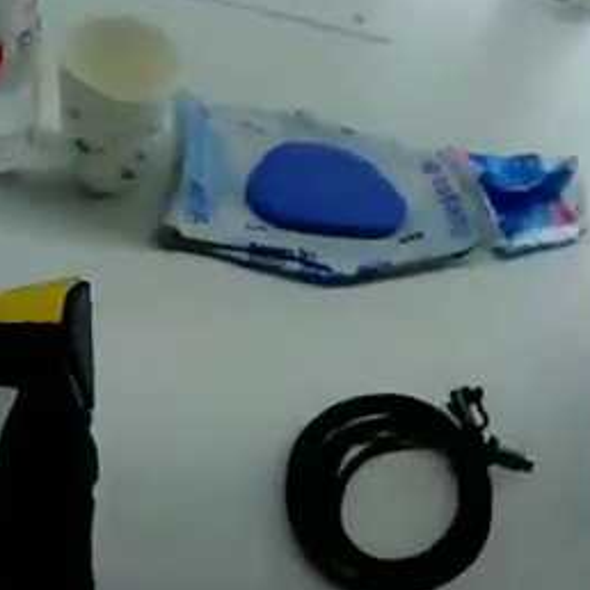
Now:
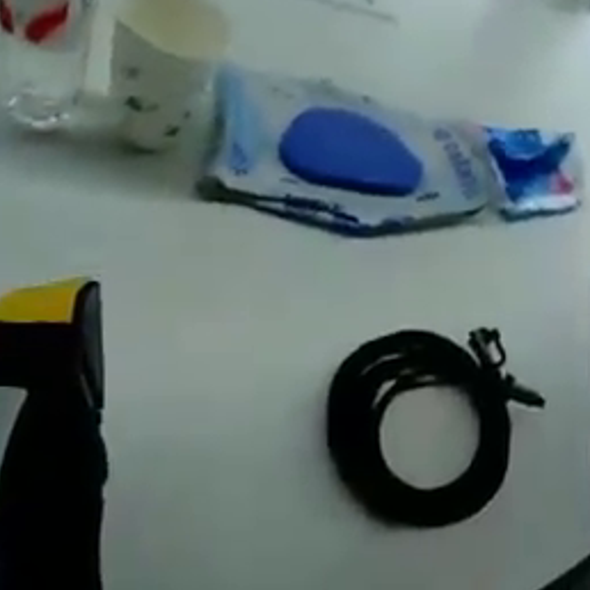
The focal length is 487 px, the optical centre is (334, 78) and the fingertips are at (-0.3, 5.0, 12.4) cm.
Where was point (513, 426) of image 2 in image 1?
[495, 489]
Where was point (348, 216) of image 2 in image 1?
[319, 264]
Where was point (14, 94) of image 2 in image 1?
out of view
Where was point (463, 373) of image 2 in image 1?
[441, 436]
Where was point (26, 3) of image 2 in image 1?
out of view
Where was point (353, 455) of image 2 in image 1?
[314, 526]
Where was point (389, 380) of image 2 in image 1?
[358, 445]
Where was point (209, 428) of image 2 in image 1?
[158, 493]
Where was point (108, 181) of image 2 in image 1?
[64, 228]
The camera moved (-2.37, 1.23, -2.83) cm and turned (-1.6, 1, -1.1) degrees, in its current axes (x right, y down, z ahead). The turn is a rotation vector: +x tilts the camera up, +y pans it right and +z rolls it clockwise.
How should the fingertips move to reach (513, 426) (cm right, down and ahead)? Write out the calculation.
Same point in image 1: (495, 489)
Lens distortion: too large to triangulate
Estimated depth ≈ 21.1 cm
Right of the camera ≈ 10.2 cm
Down from the camera ≈ 19.9 cm
Offset = (right, down, depth) - fingertips = (10.2, 19.9, 21.1) - (-0.3, 5.0, 12.4) = (10.5, 14.9, 8.7) cm
If I closed now, would that point be between the fingertips? no
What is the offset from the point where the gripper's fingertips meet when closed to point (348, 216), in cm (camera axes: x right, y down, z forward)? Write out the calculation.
Same point in image 1: (319, 264)
Lens distortion: small
Corrected for the turn = (319, 264) rotated by (1.6, -1, 1.1) degrees = (307, 248)
Disparity in x = 307 - 348 = -41 px
Pixels from centre = 307 - 334 = -27 px
Depth = (focal length · move right - pixels from centre · move ahead) / disparity = (487 · (-2.37) - (-27) · (-2.83)) / (-41) = (-1154.19 - 76.41) / (-41) = -1230.6 / (-41) = 30.0 cm
Right of the camera ≈ 0.9 cm
Down from the camera ≈ 8.7 cm
Offset = (right, down, depth) - fingertips = (0.9, 8.7, 30.0) - (-0.3, 5.0, 12.4) = (1.2, 3.7, 17.6) cm
If I closed now, would that point be between the fingertips? no
